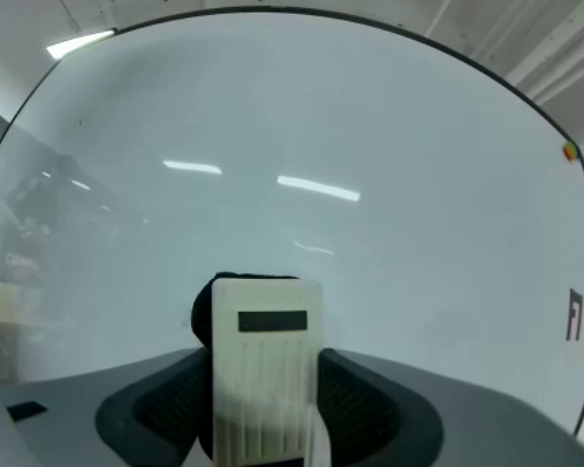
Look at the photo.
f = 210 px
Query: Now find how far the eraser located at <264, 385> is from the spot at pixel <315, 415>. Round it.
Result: 3 cm
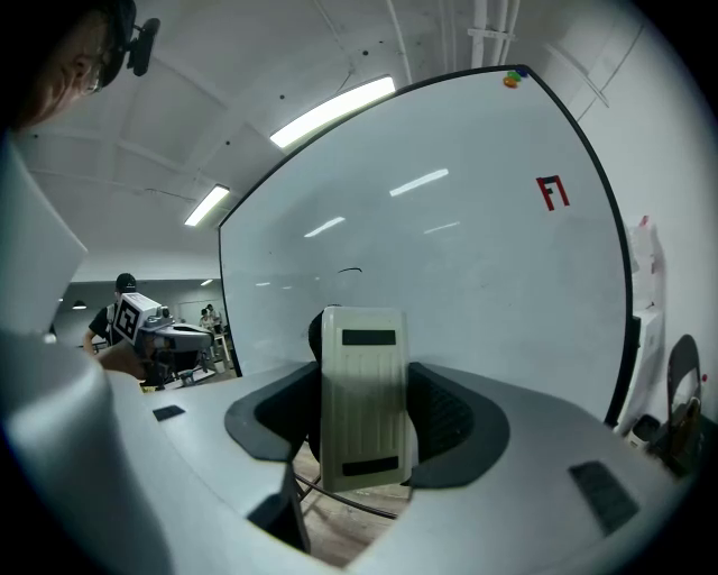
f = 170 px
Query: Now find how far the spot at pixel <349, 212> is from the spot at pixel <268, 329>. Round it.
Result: 41 cm
